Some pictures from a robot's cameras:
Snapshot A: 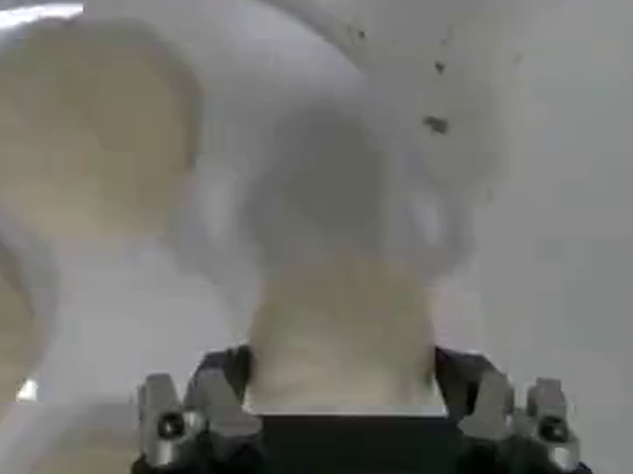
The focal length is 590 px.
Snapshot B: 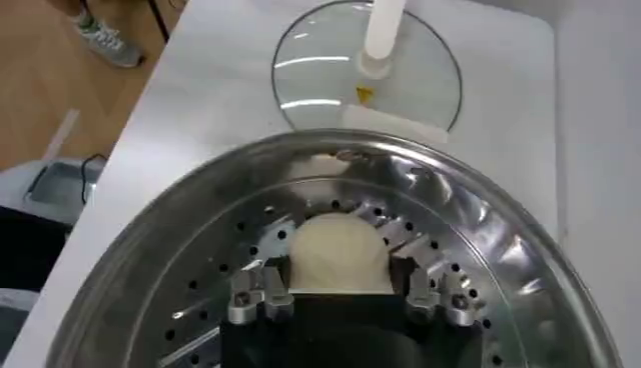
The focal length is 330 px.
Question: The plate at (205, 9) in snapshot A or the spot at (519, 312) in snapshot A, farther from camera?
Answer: My answer is the spot at (519, 312) in snapshot A.

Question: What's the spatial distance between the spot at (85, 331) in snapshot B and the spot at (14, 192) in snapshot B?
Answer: approx 101.9 centimeters

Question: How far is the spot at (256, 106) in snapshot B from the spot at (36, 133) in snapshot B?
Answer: About 127.9 centimeters apart.

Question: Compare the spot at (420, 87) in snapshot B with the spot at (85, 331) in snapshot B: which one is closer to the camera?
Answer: The spot at (85, 331) in snapshot B, by the look of it.

